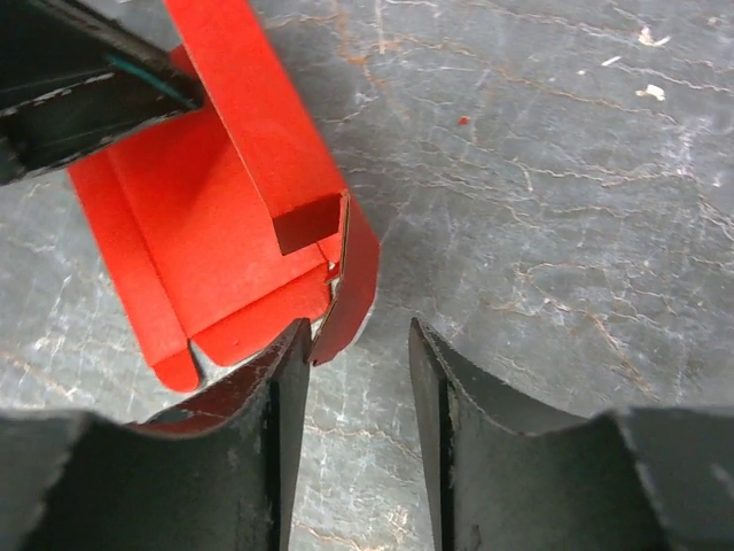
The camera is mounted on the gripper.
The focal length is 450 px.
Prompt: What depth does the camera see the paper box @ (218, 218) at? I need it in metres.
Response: It's roughly 0.221 metres from the lens.

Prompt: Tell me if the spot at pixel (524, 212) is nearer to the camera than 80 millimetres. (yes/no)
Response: no

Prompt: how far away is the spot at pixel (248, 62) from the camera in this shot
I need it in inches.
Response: I'd estimate 5.2 inches.

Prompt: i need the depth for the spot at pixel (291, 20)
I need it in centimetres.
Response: It's about 22.4 centimetres away.

